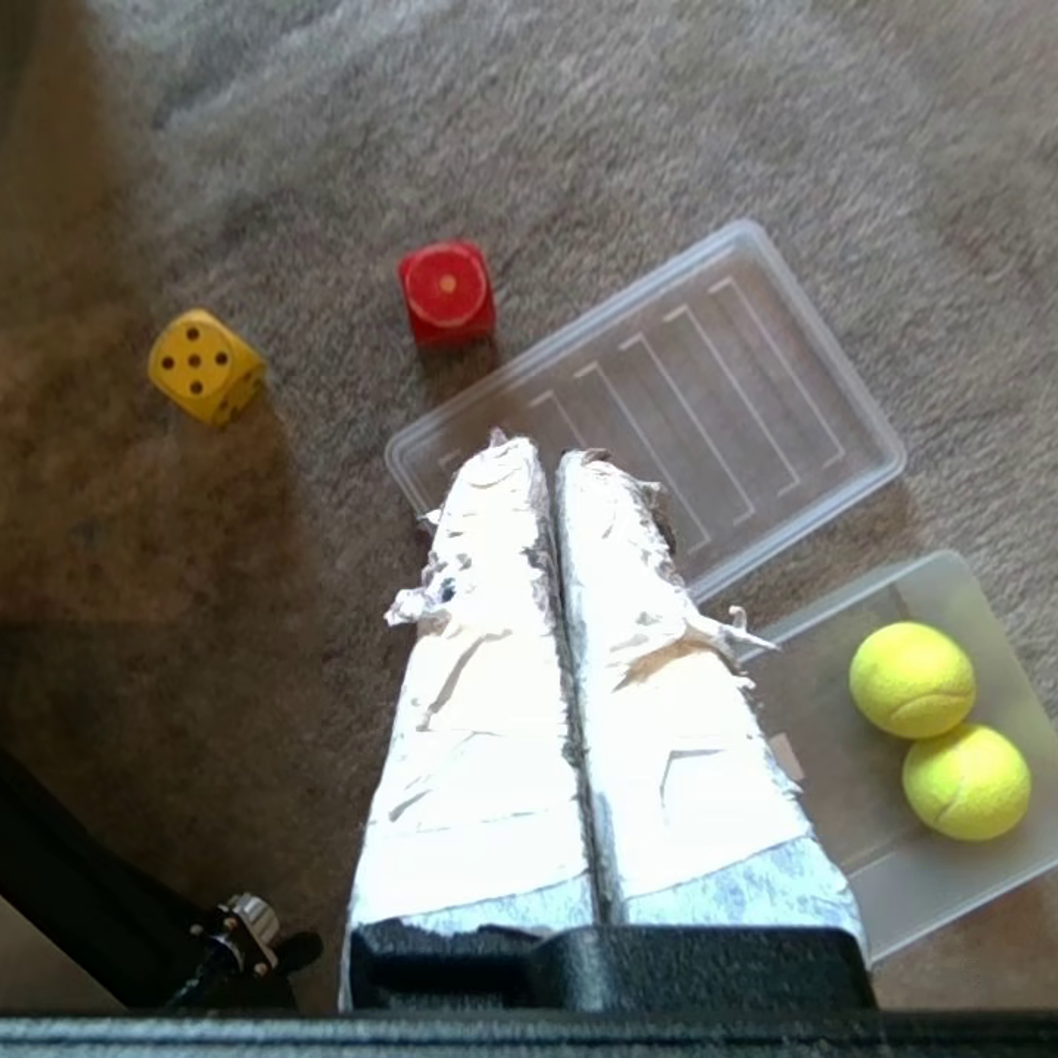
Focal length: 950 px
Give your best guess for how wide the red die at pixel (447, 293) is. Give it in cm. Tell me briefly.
5.0 centimeters
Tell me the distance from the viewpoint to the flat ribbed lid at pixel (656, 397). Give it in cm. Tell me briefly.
The depth is 58.1 centimeters.
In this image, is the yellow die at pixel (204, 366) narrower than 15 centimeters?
yes
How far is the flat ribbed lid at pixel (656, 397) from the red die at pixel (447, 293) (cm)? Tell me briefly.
That's roughly 14.3 centimeters.
